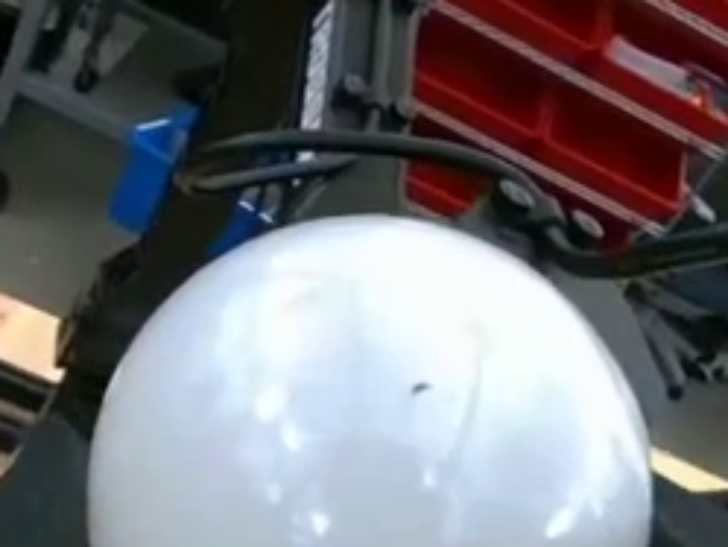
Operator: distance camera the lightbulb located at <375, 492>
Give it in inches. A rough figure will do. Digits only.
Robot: 3
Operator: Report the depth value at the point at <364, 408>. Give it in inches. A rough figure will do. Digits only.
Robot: 3
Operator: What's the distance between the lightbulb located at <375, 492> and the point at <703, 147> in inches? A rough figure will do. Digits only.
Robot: 138
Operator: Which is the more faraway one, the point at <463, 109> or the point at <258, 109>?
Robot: point at <463, 109>
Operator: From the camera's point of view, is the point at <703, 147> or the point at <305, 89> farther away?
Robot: point at <703, 147>
